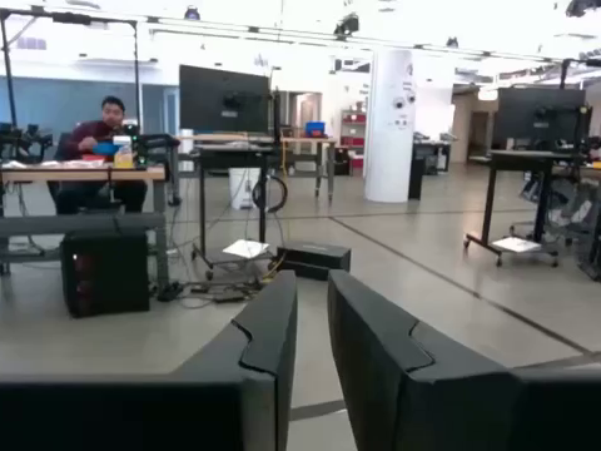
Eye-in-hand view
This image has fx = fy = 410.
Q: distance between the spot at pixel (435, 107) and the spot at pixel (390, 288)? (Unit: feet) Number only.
11.1

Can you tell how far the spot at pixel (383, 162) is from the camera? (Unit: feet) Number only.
14.6

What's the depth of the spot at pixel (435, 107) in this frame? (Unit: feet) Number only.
16.8

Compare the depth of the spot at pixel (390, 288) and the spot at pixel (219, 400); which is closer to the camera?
spot at pixel (219, 400)

